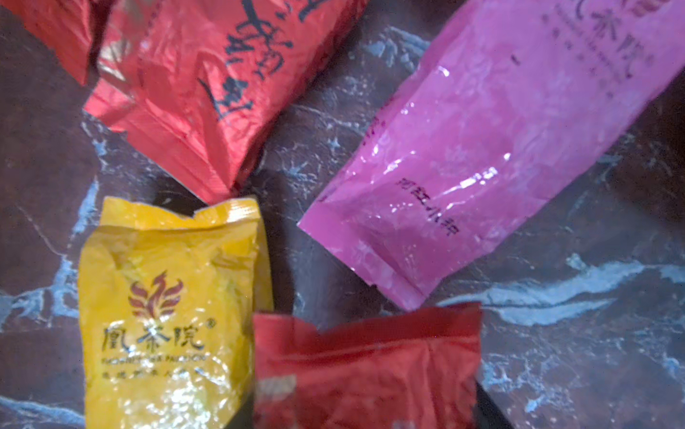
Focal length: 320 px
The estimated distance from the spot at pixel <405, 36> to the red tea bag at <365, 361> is 4.1 in.
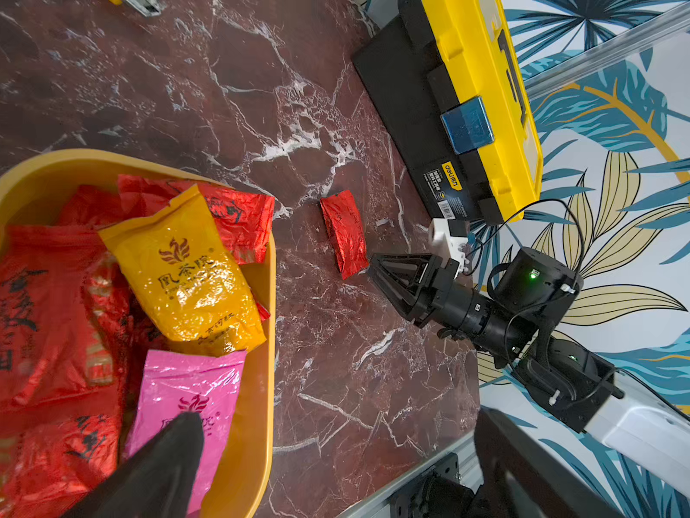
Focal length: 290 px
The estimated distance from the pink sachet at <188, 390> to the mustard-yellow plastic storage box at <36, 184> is 5.5 in.
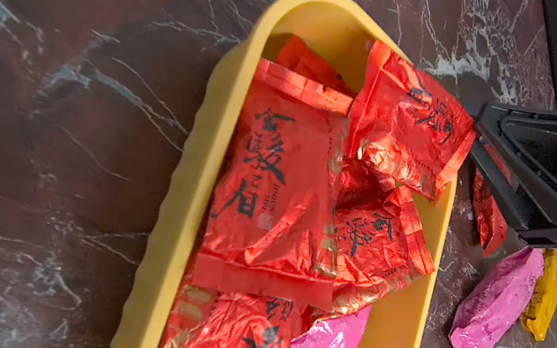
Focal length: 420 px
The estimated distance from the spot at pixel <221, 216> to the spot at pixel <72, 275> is 3.3 in.
